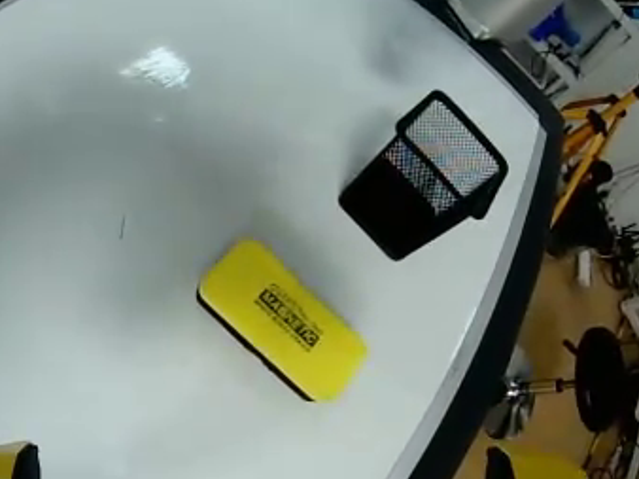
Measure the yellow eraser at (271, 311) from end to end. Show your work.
Physical span ≈ 11.1 cm
Edge pixels: (218, 261), (347, 383)
Span in pixels = √((347 - 218)² + (383 - 261)²) = 178 px
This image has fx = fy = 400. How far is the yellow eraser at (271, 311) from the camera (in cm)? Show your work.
Distance = focal length × physical span / span in pixels = 400 × 11.1 / 178 = 24.9 cm
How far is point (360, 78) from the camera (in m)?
0.367
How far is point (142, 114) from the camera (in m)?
0.288
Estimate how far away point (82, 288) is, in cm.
24.0
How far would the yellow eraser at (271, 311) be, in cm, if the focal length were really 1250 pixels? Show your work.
Distance = focal length × physical span / span in pixels = 1250 × 11.1 / 178 = 77.9 cm
